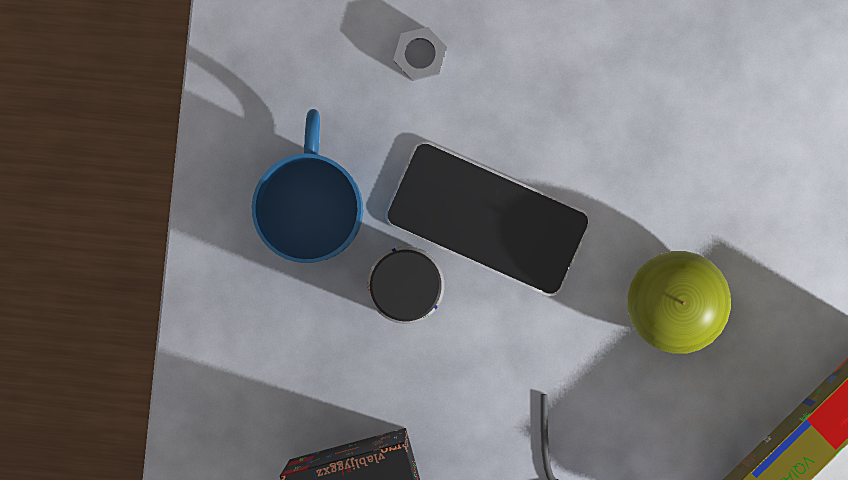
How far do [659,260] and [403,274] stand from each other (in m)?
0.216

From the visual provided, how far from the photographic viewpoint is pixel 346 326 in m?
2.392

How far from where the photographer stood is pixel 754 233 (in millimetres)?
2393

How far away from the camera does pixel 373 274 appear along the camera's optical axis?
2263mm

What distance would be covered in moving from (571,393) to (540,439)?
0.045 meters

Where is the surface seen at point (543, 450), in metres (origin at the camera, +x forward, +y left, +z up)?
(2.387, -0.097, -0.170)

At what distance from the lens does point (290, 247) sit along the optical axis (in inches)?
94.03

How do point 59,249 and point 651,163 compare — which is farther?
point 59,249

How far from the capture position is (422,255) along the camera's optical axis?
7.424ft

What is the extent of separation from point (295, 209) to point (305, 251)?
3.5cm

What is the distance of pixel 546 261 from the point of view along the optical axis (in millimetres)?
2384

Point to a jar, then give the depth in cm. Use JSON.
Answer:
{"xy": [405, 285], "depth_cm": 226.2}

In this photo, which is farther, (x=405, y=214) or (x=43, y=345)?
(x=43, y=345)

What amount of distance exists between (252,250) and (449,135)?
0.607ft

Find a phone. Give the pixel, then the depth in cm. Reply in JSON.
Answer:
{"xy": [487, 218], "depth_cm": 238.4}

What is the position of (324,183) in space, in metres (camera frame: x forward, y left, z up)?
(2.388, 0.081, 0.046)

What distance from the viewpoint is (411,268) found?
2.262m

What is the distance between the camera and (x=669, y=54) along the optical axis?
7.850 feet
